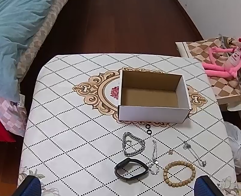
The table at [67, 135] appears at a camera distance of 46.3 centimeters.
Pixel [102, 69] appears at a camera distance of 61.3 centimeters.
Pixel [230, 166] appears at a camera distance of 41.8 centimeters.
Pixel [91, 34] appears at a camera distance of 152.2 centimeters.
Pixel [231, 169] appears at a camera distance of 41.2 centimeters.
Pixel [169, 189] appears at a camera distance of 38.6 centimeters.
